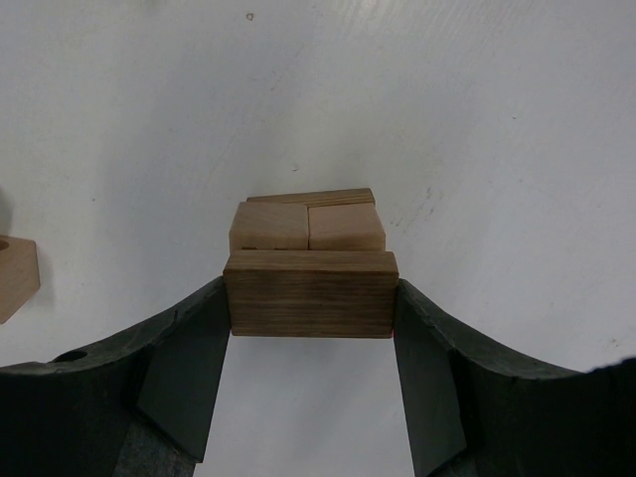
If the gripper wants to steer clear of the plain tan cube near 263,226, which way should it move laterally?
Options: left | right
Answer: right
camera frame: the location of the plain wood block near 283,293 relative to the plain tan cube near 263,226, as left/right, up/down, forward/back distances?
Options: right 0 in, then up 1 in, then back 1 in | right 0 in, then down 1 in, then back 1 in
Answer: right 0 in, then down 1 in, then back 1 in
